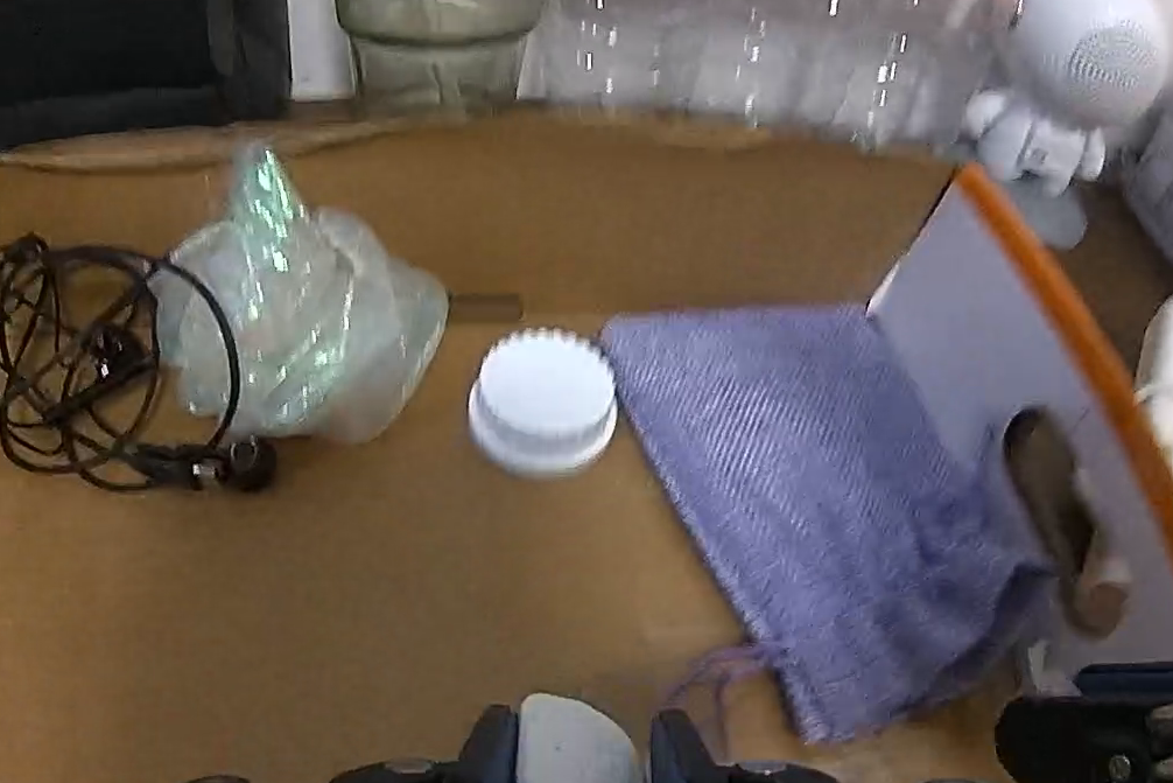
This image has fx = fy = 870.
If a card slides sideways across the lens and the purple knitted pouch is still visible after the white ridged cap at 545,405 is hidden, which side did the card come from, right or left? left
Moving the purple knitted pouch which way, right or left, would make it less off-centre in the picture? left
